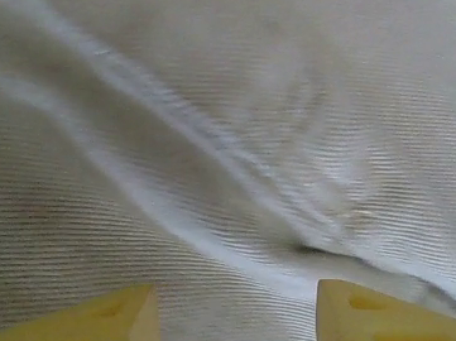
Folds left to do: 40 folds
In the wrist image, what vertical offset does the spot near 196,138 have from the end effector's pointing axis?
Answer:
12 millimetres up
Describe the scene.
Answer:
A pale, finely ribbed cloth fills the view, with raised folds running diagonally from the upper left to the lower right. Two yellow gripper fingers show at the bottom edge, one on each side.
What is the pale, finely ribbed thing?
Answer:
It is a piece of wrinkled fabric.
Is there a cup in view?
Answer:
No, there is no cup in view.
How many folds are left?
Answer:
40 folds
